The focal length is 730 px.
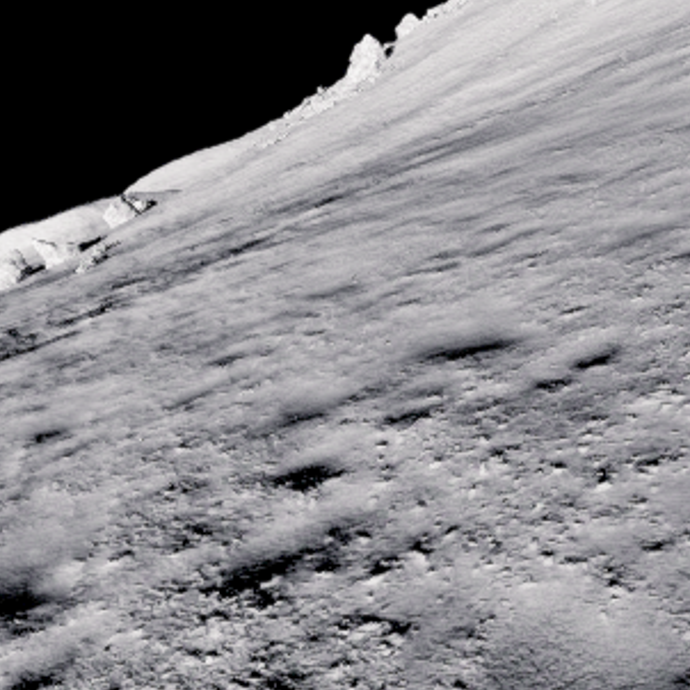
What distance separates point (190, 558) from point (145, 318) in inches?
396

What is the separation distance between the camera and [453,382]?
6.02 m

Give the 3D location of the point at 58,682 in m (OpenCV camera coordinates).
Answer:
(-1.59, 1.84, 4.48)

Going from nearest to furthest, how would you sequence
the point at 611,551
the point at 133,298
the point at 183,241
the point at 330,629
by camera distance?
the point at 611,551
the point at 330,629
the point at 133,298
the point at 183,241

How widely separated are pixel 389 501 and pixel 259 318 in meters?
6.33

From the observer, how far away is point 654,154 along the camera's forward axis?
10355mm

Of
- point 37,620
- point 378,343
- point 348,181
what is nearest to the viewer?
point 37,620

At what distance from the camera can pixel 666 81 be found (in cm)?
1581

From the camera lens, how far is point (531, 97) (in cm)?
2375

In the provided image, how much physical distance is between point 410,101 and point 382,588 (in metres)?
38.2

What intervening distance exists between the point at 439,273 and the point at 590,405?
15.2 feet

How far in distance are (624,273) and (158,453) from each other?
4740mm

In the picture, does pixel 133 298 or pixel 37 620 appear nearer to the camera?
pixel 37 620

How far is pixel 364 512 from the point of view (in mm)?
4767

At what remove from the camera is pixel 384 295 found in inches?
364

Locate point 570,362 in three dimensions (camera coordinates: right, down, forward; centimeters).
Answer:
(172, 11, 550)

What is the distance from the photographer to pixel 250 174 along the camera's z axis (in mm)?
45356

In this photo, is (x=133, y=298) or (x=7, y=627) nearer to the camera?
(x=7, y=627)

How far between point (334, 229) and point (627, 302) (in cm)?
999

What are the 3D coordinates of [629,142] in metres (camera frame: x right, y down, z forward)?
(4.79, -3.42, 11.68)

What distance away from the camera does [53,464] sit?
325 inches

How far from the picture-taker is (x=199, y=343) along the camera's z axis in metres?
10.8

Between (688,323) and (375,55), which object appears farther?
(375,55)
